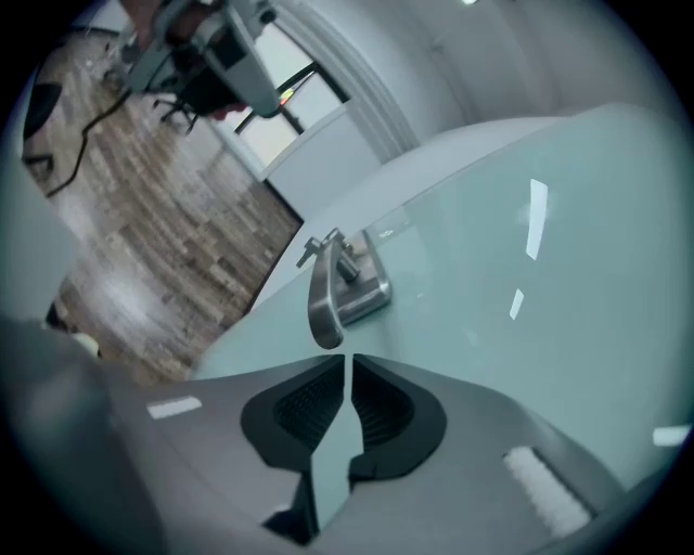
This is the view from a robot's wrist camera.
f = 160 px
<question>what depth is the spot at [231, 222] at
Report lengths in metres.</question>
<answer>~1.216 metres</answer>
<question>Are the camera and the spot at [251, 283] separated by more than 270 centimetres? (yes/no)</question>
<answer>no</answer>
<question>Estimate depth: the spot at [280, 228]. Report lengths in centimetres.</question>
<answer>~182.7 centimetres</answer>
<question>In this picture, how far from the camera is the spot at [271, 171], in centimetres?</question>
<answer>~184.0 centimetres</answer>
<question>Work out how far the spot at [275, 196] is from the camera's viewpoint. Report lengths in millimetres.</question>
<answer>~2014 millimetres</answer>
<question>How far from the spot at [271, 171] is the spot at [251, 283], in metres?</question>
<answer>~1.618 metres</answer>
